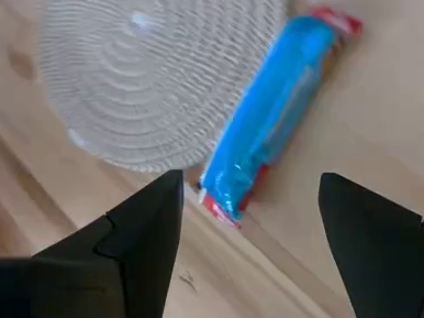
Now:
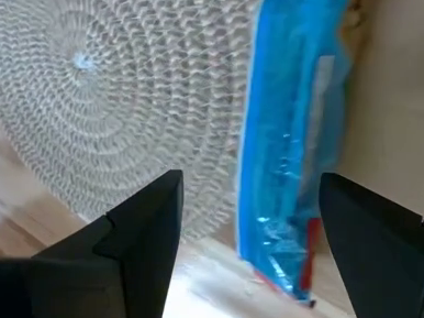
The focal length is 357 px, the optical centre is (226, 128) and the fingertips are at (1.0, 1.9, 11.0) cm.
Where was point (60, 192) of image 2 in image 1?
[63, 108]
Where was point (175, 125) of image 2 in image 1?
[190, 84]
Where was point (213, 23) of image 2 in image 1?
[248, 30]
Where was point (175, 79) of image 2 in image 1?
[206, 54]
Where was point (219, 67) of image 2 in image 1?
[240, 57]
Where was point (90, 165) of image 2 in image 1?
[105, 94]
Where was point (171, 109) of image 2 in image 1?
[193, 72]
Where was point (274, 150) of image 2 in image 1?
[252, 126]
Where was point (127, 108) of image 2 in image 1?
[159, 61]
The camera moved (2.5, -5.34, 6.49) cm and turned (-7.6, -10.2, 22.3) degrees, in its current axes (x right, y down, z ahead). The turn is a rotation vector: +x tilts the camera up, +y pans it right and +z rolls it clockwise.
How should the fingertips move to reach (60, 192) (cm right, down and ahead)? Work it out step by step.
Same point in image 1: (63, 108)
Lens distortion: small
Without the rotation = (63, 108) rotated by (7.6, 10.2, -22.3) degrees = (128, 112)
Shift in y = 112 - 192 = -80 px
Pixels from centre = 112 - 128 = -16 px
Depth = (focal length * move down - pixels from centre * move ahead) / shift = (357 * (-5.34) - (-16) * 6.49) / (-80) = (-1906.38 - (-103.84)) / (-80) = -1802.54 / (-80) = 22.5 cm
Right of the camera = (x - centre x) * depth / focal length = (60 - 226) * 22.5 / 357 = -10.5 cm
Down from the camera = (y - centre y) * depth / focal length = (192 - 128) * 22.5 / 357 = 4.0 cm
From the fingertips = (right, down, depth) - fingertips = (-10.5, 4.0, 22.5) - (1.0, 1.9, 11.0) = (-11.5, 2.1, 11.5) cm
Would the fingertips close on that exact spot? no
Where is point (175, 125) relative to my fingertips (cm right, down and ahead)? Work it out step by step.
Same point in image 1: (190, 84)
Lens distortion: small
Without the rotation = (190, 84) rotated by (7.6, 10.2, -22.3) degrees = (229, 41)
Shift in y = 41 - 125 = -84 px
Pixels from centre = 41 - 128 = -87 px
Depth = (focal length * move down - pixels from centre * move ahead) / shift = (357 * (-5.34) - (-87) * 6.49) / (-84) = (-1906.38 - (-564.63)) / (-84) = -1341.75 / (-84) = 16.0 cm
Right of the camera = (x - centre x) * depth / focal length = (175 - 226) * 16.0 / 357 = -2.3 cm
Down from the camera = (y - centre y) * depth / focal length = (125 - 128) * 16.0 / 357 = -0.1 cm
From the fingertips = (right, down, depth) - fingertips = (-2.3, -0.1, 16.0) - (1.0, 1.9, 11.0) = (-3.3, -2.0, 5.0) cm
Would the fingertips close on that exact spot? no
